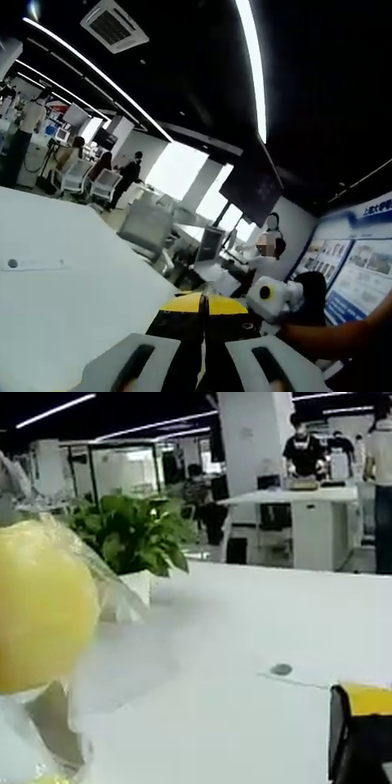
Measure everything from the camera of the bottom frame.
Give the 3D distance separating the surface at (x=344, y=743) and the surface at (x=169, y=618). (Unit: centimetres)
83.3 cm
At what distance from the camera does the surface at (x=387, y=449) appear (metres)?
2.227 m, roughly.
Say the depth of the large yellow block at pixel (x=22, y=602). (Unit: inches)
It's about 4.6 in away.
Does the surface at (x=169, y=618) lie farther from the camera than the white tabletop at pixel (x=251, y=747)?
yep
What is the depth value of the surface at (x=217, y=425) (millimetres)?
Close to 5651 mm.
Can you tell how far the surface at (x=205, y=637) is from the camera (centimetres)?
It's roughly 79.5 cm from the lens.
